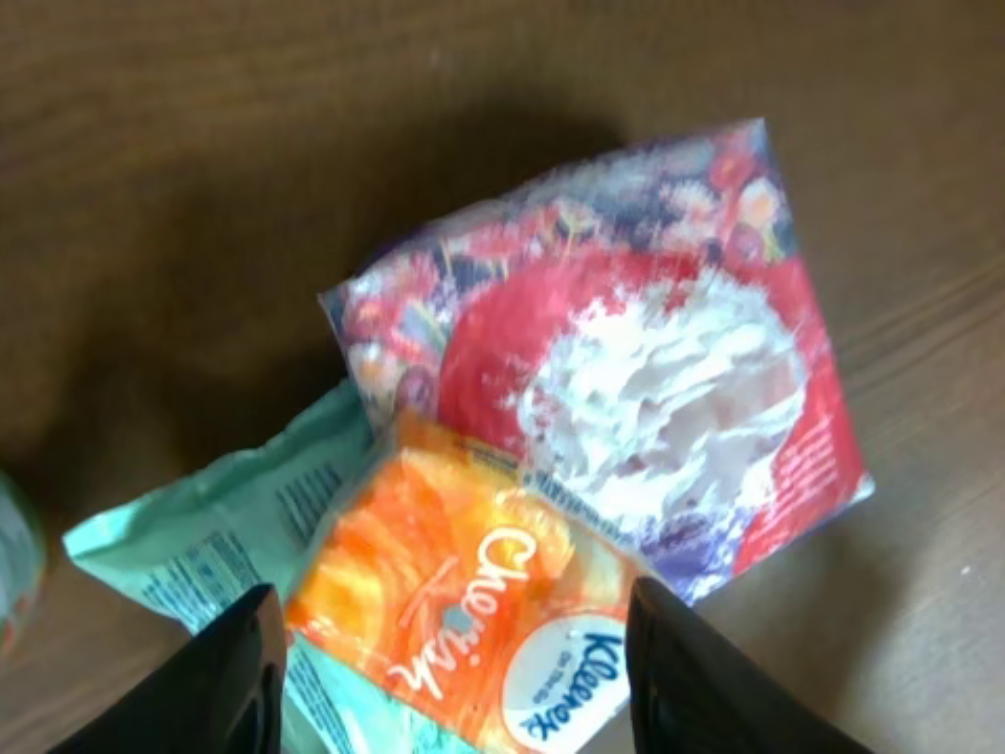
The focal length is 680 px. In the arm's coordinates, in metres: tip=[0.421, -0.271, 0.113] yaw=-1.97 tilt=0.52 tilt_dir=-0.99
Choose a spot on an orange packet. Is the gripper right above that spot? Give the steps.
Orange packet: pixel (461, 597)
Going straight down, the gripper lands at: (385, 534)
Error right in the picture ≈ 0.016 m
Error up in the picture ≈ -0.014 m
Picture right, in the arm's axes = (cos(yaw), sin(yaw)) = (cos(-1.97), sin(-1.97)) = (-0.389, -0.921)
Picture up, in the arm's axes = (-sin(yaw), cos(yaw)) = (0.921, -0.389)
Move = error right · picture right + error up · picture up = 0.016 · (-0.389, -0.921) + (-0.014) · (0.921, -0.389) = (-0.019, -0.009) m
Target = tip + move = (0.421, -0.271) + (-0.019, -0.009) = (0.402, -0.280) m
Distance to move = √((-0.019)² + (-0.009)²) = 0.021 m
Lined up (within 0.02 m)? 0.021 ≥ 0.02, so no
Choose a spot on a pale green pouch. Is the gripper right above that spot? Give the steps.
Pale green pouch: pixel (210, 537)
Going straight down, the gripper lands at: (385, 534)
Error right in the picture ≈ -0.036 m
Error up in the picture ≈ -0.008 m
Picture right, in the arm's axes = (cos(yaw), sin(yaw)) = (cos(-1.97), sin(-1.97)) = (-0.389, -0.921)
Picture up, in the arm's axes = (-sin(yaw), cos(yaw)) = (0.921, -0.389)
Move = error right · picture right + error up · picture up = -0.036 · (-0.389, -0.921) + (-0.008) · (0.921, -0.389) = (0.007, 0.036) m
Target = tip + move = (0.421, -0.271) + (0.007, 0.036) = (0.428, -0.235) m
Distance to move = √(0.007² + 0.036²) = 0.037 m
Lined up (within 0.02 m)? 0.037 ≥ 0.02, so no
